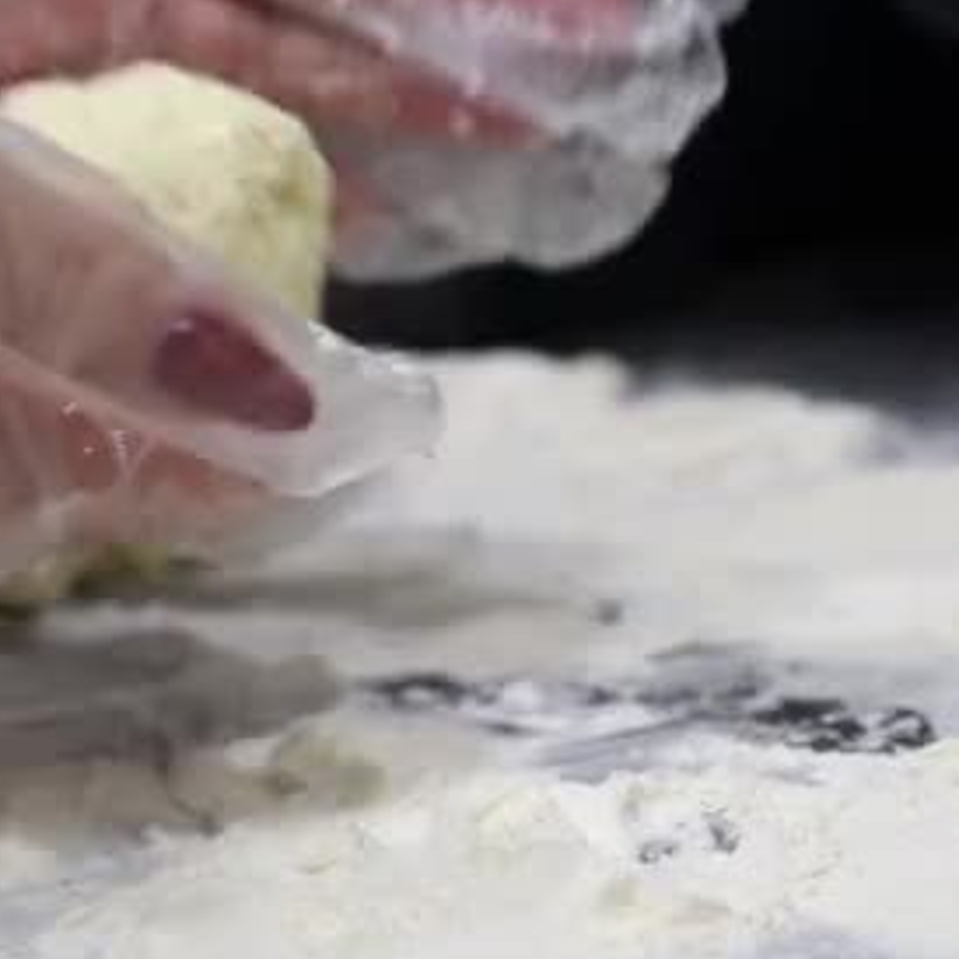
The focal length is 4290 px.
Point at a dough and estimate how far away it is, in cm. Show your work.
Position in the image: (204, 204)
Edges: (106, 589), (218, 85)
Apparent size = sqrt((218 - 106)^2 + (589 - 85)^2) = 516 px
Physical size: about 5.0 cm
Depth = focal length * physical size / apparent size = 4290 * 5.0 / 516 = 41.6 cm
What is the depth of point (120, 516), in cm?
38.8
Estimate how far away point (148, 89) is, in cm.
41.8
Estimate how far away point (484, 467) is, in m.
0.50
